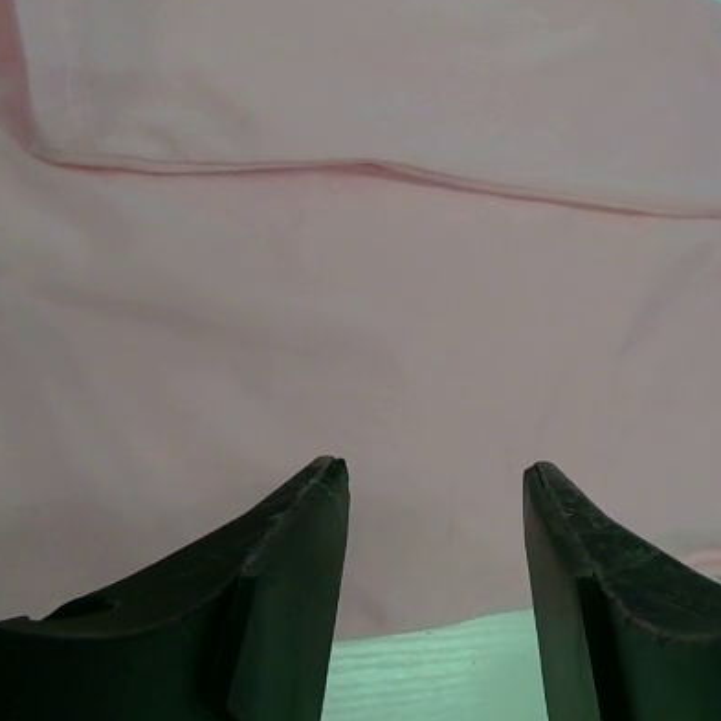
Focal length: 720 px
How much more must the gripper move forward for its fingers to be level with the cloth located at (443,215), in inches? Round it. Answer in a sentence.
Ignoring sideways offset, the cloth located at (443,215) is ahead of the fingertips along the approach axis by 6 inches.
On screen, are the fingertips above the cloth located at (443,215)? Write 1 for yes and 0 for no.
0.
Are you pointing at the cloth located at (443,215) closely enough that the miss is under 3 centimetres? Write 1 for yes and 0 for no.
0
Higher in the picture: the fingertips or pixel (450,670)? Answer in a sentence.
In the picture, the fingertips appear higher than pixel (450,670).
